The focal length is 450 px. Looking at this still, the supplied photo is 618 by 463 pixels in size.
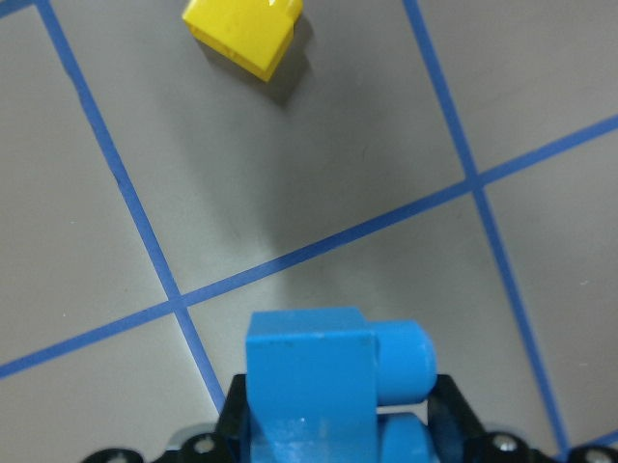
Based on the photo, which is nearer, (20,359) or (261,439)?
(261,439)

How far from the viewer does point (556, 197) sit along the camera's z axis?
0.338 meters

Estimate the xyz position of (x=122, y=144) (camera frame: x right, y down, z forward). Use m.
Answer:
(-0.136, -0.064, 0.322)

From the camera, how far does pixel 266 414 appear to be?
5.19 inches

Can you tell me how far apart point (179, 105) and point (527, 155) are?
0.258 meters

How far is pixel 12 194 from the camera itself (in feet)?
1.057

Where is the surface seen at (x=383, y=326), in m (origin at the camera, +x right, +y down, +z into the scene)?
(0.024, 0.031, 0.149)

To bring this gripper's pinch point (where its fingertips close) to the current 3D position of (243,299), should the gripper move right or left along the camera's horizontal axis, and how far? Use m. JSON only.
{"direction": "left", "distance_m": 0.063}

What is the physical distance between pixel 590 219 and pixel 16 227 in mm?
427

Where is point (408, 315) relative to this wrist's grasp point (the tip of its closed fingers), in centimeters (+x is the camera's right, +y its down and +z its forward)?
(6.2, 0.6, 18.3)

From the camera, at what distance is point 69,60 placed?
314 mm

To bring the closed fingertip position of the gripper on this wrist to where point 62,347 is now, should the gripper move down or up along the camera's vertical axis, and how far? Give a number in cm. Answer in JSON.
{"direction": "down", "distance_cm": 2.8}

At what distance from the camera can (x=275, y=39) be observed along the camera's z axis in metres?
0.288

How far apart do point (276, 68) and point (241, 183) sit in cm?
8.6

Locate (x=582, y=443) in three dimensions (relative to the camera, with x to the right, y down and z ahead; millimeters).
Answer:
(219, 170, 359)

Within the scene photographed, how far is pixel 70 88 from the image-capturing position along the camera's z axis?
1.038 feet

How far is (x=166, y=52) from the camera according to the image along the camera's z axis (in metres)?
0.316

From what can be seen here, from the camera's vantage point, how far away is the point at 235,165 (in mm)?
326

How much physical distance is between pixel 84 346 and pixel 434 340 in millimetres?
265

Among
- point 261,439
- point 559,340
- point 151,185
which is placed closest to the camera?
point 261,439

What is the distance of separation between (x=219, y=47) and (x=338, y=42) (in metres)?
0.084

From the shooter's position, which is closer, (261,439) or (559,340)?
(261,439)

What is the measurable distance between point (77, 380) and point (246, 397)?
26.4 cm

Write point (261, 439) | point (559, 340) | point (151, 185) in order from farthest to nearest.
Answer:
point (559, 340) > point (151, 185) > point (261, 439)

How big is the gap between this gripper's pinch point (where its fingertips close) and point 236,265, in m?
0.190

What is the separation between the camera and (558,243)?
1.120 feet
